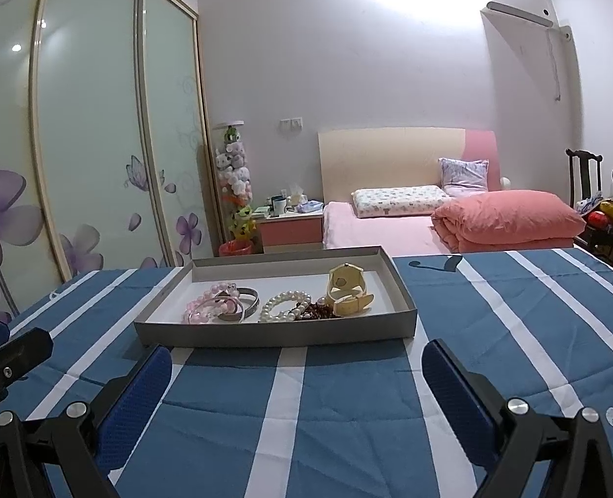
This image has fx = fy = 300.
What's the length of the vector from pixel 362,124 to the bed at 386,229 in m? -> 0.98
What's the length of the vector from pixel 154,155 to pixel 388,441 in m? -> 1.71
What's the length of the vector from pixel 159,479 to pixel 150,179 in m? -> 1.65
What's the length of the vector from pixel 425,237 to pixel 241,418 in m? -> 1.43
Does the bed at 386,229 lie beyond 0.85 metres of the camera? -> yes
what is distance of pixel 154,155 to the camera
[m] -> 1.47
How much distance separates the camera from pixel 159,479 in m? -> 0.15
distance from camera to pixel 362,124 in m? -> 2.15
